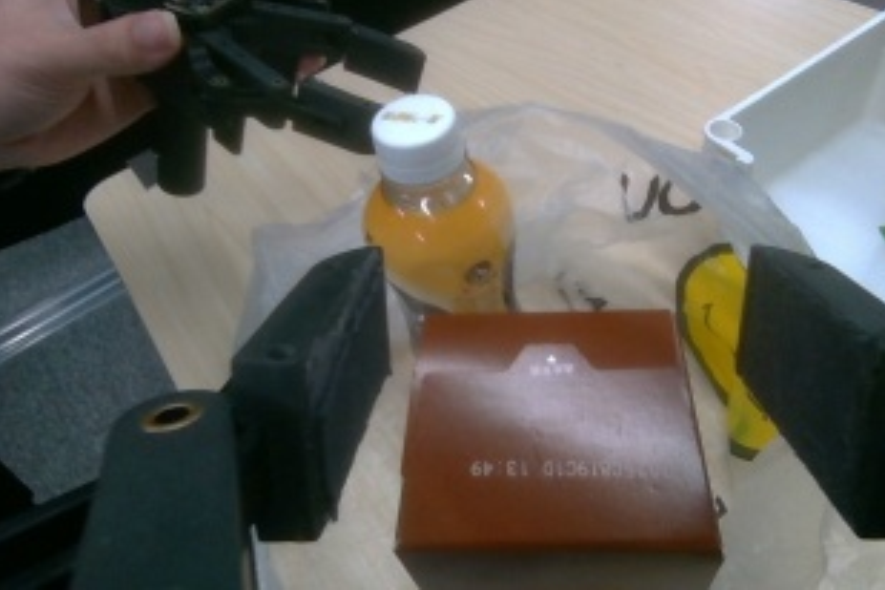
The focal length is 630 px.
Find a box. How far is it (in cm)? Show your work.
Position in the image: (554, 431)
Edge pixels: (405, 451), (700, 451)
Apparent size = 700 − 405 = 295 px
Real size ≈ 4.9 cm
Depth = focal length × real size ÷ apparent size = 630 × 4.9 ÷ 295 = 10.5 cm
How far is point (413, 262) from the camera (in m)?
0.225
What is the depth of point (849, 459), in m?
0.077
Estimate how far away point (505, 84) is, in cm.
50.6
